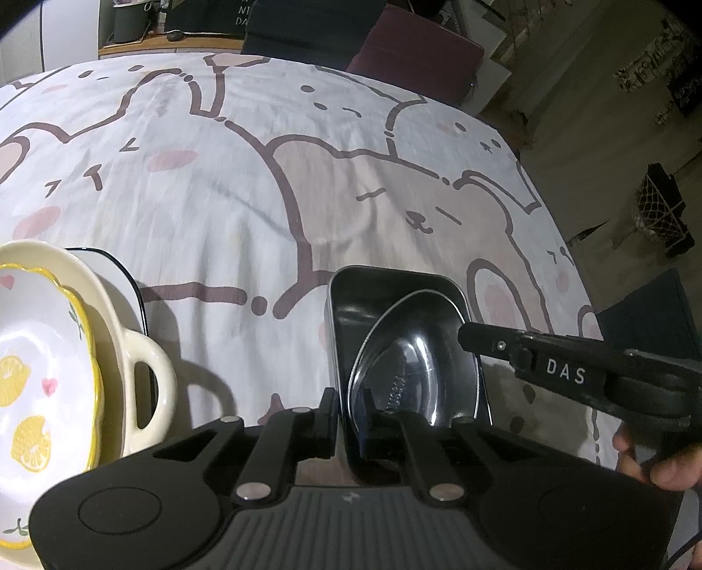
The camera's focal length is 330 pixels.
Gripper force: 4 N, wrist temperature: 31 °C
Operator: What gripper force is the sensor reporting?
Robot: 4 N
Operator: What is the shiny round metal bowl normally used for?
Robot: Holding or mixing food
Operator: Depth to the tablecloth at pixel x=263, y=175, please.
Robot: about 26.9 cm
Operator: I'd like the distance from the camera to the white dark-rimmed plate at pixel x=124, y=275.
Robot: about 15.0 cm
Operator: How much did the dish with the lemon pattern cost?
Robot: Can't tell from the photo
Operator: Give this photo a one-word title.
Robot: Tableware
